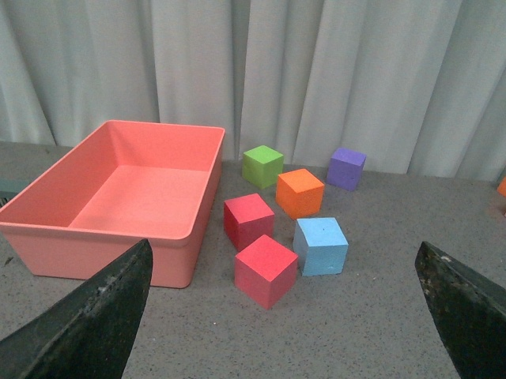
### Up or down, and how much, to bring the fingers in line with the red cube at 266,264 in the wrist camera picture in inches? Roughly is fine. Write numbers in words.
Eight inches down.

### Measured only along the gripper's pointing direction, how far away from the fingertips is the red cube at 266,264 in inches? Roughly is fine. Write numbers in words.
Nine inches.

